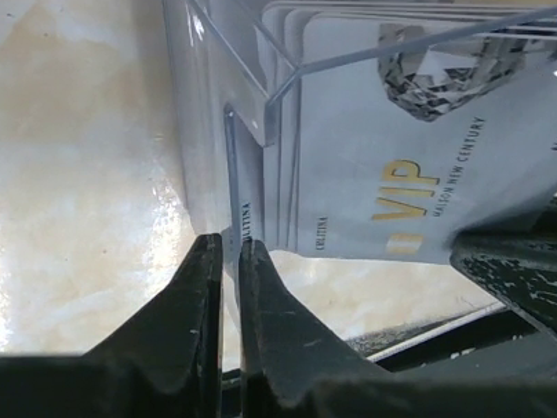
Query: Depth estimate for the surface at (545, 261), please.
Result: around 13.3 centimeters
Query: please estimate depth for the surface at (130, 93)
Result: around 14.5 centimeters
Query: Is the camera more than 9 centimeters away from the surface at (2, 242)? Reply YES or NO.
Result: YES
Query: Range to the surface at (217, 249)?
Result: around 13.5 centimeters
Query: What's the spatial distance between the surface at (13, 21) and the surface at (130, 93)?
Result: around 3.3 centimeters
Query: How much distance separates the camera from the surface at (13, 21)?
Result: around 12.1 centimeters
